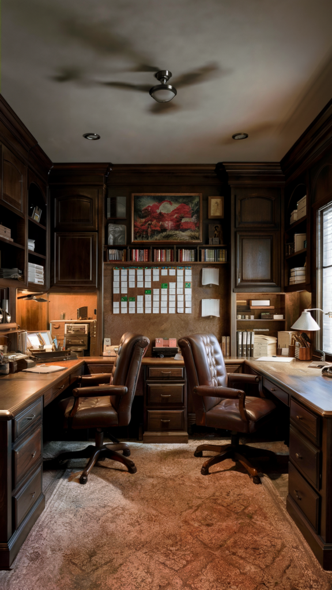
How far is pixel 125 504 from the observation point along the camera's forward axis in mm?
2527

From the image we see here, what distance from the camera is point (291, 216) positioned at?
3.96 metres

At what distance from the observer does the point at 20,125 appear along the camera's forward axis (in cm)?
306

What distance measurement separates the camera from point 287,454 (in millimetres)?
3400

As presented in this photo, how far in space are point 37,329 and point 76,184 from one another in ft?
5.69

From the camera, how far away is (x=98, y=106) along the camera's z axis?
284cm

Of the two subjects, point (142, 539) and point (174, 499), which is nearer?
point (142, 539)

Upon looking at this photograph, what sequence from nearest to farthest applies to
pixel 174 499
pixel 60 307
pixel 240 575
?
pixel 240 575
pixel 174 499
pixel 60 307

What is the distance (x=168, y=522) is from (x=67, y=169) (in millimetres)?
3531

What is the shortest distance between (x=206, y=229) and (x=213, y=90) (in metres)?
1.83

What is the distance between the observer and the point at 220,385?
329 centimetres

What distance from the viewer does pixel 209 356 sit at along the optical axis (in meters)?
3.25

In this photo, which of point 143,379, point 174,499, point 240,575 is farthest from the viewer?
point 143,379

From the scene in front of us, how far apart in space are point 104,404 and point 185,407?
0.96m

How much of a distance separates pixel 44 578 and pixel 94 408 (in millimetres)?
1247

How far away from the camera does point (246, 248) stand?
4.06m

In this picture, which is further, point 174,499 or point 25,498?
point 174,499

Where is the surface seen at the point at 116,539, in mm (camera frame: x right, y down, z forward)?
(-295, 1447, 2139)

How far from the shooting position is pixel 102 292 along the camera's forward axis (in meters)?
4.09

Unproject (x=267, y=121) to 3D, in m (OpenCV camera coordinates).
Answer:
(0.86, -1.47, 3.07)

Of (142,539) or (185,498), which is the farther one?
(185,498)

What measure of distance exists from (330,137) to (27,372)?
3.12 metres

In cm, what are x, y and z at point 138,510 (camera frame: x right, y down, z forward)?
(-19, 146, 245)
